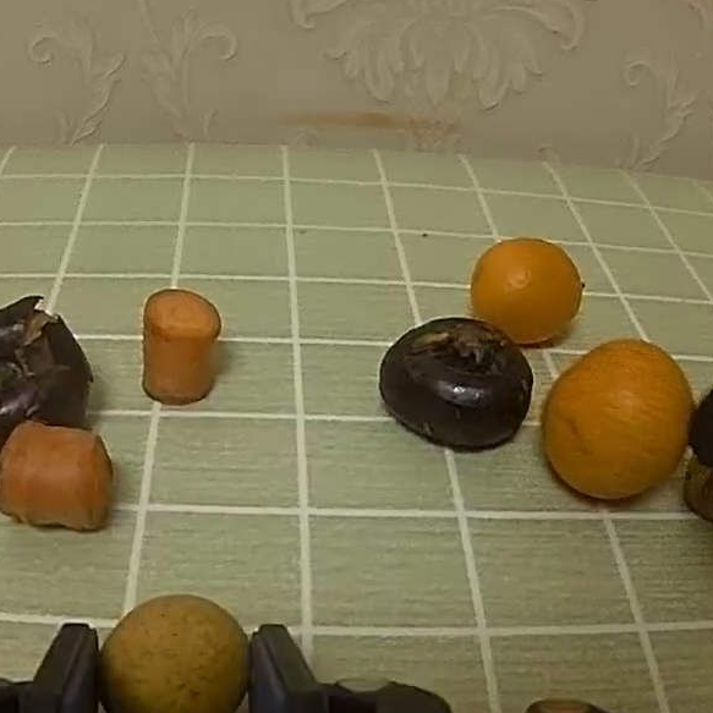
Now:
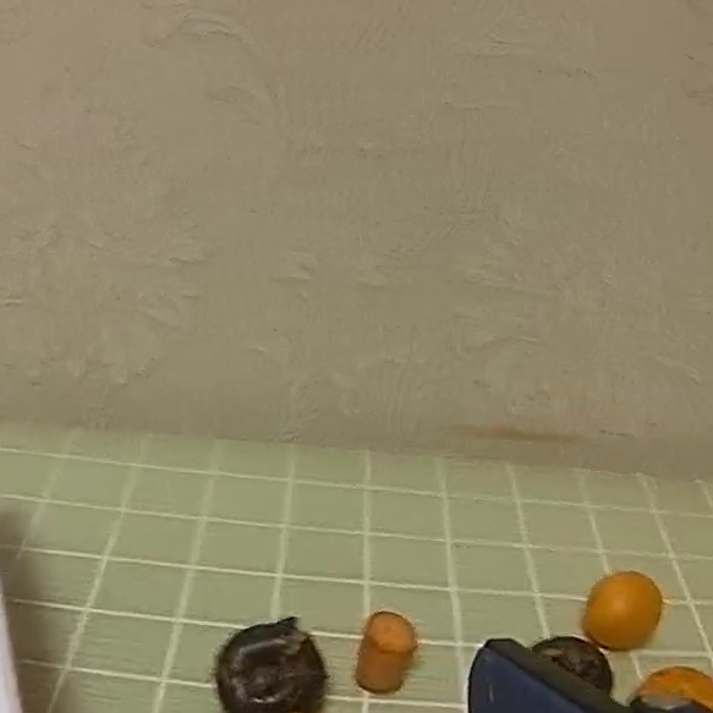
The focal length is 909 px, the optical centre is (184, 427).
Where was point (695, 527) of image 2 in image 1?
[619, 217]
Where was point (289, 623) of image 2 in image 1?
[27, 304]
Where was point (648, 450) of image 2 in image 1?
[556, 141]
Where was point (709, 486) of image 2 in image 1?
[636, 177]
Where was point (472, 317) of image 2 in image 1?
out of view
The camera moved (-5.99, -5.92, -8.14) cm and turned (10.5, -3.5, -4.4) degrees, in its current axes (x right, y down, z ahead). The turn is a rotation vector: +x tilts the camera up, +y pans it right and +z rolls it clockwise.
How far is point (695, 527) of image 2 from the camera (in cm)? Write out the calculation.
Same point in image 1: (619, 217)
Lens distortion: too large to triangulate
Estimated depth ≈ 39.6 cm
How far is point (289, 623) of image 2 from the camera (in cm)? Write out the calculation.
Same point in image 1: (27, 304)
Lens distortion: small
Without the rotation = (27, 304) rotated by (-10.5, 3.5, 4.4) degrees = (88, 462)
Shift in x = 88 − 289 = -201 px
Pixels from centre = 88 − 184 = -96 px
Depth = (focal length × move right − pixels from centre × move ahead) ÷ shift = (909 × (-5.99) − (-96) × (-8.14)) ÷ (-201) = (-5444.91 − 781.44) ÷ (-201) = -6226.35 ÷ (-201) = 31.0 cm
